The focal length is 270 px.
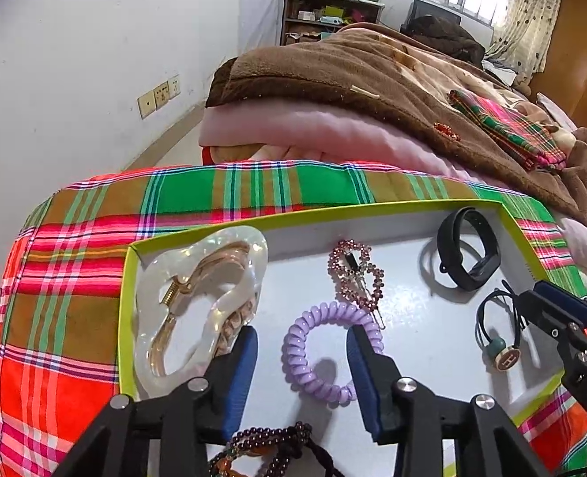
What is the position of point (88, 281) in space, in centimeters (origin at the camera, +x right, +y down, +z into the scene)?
(-13.9, 2.5, 14.3)

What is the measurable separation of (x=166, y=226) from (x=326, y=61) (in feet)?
1.156

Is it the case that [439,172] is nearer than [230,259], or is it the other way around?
[230,259]

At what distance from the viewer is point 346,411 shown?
114 millimetres

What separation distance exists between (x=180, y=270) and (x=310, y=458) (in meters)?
0.109

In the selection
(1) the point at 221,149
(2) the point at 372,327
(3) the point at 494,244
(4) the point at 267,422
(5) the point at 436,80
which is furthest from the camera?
(5) the point at 436,80

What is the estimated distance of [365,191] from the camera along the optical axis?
0.690ft

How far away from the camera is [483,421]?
49 millimetres

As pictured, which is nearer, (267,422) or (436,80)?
(267,422)

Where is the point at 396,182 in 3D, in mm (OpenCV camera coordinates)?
(89, -50, 222)

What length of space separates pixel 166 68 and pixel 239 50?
2.145 ft

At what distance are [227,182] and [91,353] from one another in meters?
0.154

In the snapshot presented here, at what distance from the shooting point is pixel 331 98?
0.317 meters

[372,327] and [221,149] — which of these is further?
[221,149]

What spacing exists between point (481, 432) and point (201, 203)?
200mm

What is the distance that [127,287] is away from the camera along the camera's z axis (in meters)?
0.117

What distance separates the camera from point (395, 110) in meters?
0.321

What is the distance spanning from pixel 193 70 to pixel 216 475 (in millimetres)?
1365

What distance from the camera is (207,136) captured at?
39.9 centimetres

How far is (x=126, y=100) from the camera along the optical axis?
2.411ft

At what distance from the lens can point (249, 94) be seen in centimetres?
32.7

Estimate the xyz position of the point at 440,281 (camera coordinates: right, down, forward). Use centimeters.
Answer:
(10.1, 2.8, 16.6)

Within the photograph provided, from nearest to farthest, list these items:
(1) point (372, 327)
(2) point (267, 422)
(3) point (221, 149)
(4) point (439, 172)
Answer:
(2) point (267, 422)
(1) point (372, 327)
(4) point (439, 172)
(3) point (221, 149)
